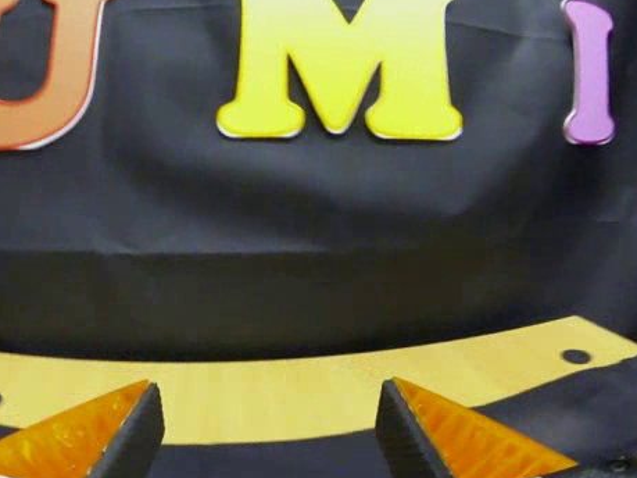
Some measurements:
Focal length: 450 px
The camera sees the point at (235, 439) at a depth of 41 centimeters.
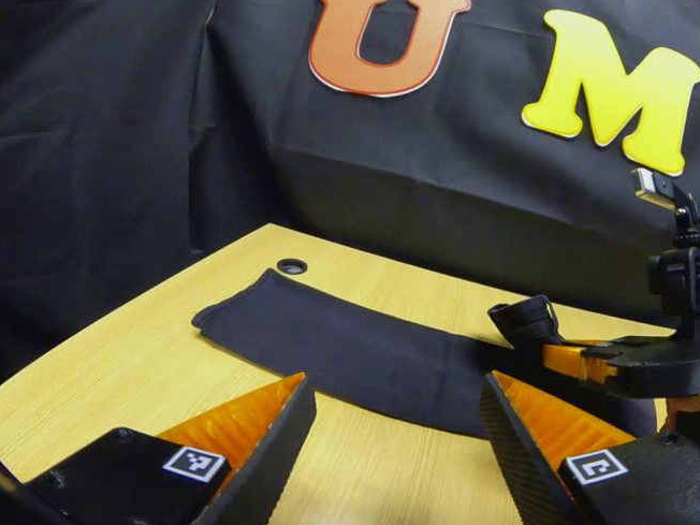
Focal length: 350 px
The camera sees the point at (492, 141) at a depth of 51 centimeters.
